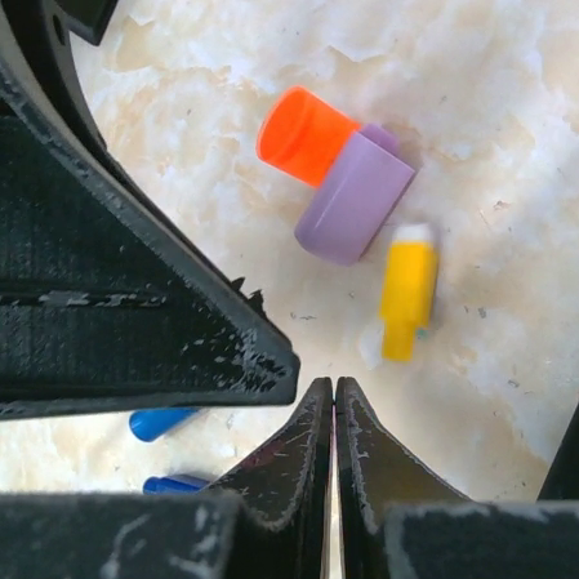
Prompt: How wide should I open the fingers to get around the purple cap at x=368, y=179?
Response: About 23 millimeters across.

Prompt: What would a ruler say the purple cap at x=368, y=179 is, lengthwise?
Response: Around 47 millimeters, longest side.

